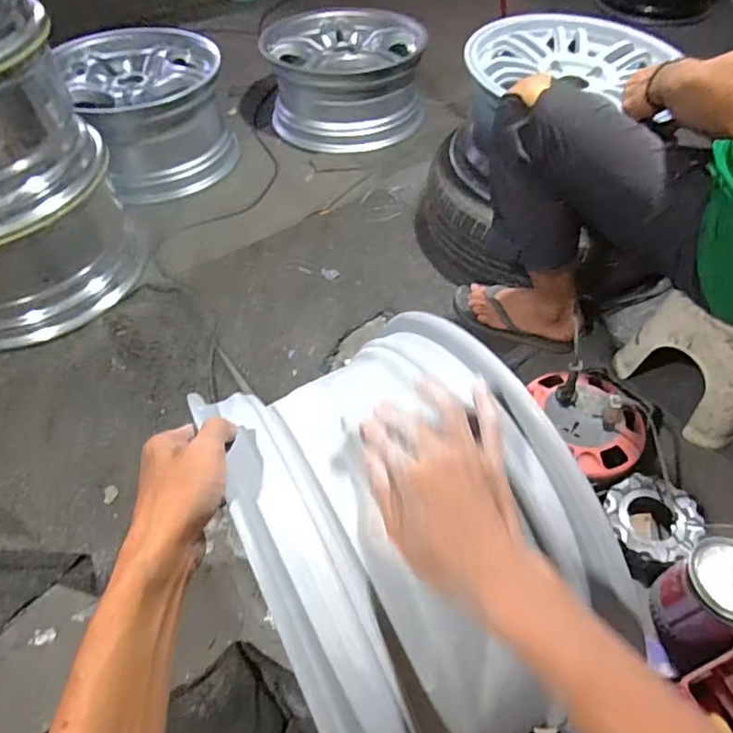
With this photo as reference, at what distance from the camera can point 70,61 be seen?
141.7 cm

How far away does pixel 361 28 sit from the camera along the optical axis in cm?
150.6

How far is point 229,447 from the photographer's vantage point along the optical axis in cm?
40.7

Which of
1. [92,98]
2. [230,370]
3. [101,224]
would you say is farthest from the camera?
[92,98]

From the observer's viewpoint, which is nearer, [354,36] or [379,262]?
[379,262]

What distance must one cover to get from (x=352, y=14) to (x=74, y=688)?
1.730 meters

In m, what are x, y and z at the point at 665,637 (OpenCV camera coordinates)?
(0.396, 0.358, 0.678)

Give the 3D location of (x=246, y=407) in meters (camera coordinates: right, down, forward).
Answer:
(-0.102, 0.035, 0.455)

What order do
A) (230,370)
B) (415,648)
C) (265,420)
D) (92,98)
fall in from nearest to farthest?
1. (415,648)
2. (265,420)
3. (230,370)
4. (92,98)

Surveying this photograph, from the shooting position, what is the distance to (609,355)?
99.7 centimetres

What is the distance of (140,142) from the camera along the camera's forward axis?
1275 mm

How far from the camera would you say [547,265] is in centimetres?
87.1

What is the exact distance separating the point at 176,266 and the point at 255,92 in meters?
0.814

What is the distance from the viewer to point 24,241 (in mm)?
1017

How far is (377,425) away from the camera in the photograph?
41.2 centimetres

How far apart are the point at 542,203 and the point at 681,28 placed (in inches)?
68.90

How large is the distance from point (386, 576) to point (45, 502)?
70.6 centimetres

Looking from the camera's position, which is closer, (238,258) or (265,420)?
(265,420)

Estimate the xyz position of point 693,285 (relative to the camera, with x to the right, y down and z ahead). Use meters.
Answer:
(0.455, -0.112, 0.726)

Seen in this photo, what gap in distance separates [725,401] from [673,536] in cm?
23.1

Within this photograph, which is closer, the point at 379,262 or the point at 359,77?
the point at 379,262

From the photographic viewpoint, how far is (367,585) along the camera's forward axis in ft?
1.181

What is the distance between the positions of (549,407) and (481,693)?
1.737ft
